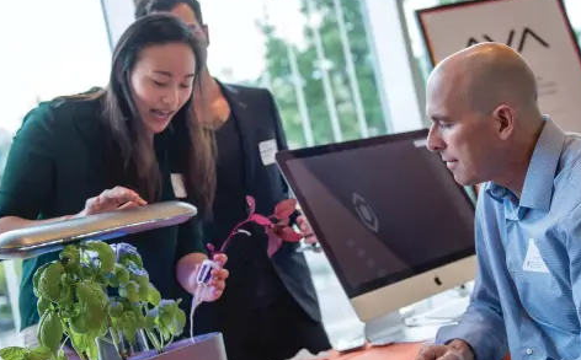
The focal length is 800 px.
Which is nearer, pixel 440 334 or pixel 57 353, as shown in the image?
pixel 57 353

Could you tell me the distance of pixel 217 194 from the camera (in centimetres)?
264

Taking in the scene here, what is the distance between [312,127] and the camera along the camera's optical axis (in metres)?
3.67

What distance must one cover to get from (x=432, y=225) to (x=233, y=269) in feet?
2.19

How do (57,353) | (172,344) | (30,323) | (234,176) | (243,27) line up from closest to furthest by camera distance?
(57,353)
(172,344)
(30,323)
(234,176)
(243,27)

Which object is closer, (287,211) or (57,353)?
(57,353)

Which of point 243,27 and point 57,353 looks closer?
point 57,353

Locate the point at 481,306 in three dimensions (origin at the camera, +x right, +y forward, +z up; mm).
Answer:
(500, 2087, -331)

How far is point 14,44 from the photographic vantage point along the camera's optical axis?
2.62m

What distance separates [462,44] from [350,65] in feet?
2.12

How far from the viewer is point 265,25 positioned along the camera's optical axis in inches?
137

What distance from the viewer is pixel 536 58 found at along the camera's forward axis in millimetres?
3522

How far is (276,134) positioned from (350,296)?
824 millimetres

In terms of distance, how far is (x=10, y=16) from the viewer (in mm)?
2617

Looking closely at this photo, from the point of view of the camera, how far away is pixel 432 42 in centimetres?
339

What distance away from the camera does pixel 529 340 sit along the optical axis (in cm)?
186

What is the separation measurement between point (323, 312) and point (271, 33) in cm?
122

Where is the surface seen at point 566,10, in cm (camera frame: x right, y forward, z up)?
(134, 385, 82)

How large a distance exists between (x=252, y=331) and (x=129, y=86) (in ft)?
2.90

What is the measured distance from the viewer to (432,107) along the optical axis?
1829 millimetres

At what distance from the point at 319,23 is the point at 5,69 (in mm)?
1651

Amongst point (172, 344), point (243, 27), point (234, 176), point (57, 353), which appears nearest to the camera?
point (57, 353)

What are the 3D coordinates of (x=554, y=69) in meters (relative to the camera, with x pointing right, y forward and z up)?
(1.17, 3.52, 0.49)
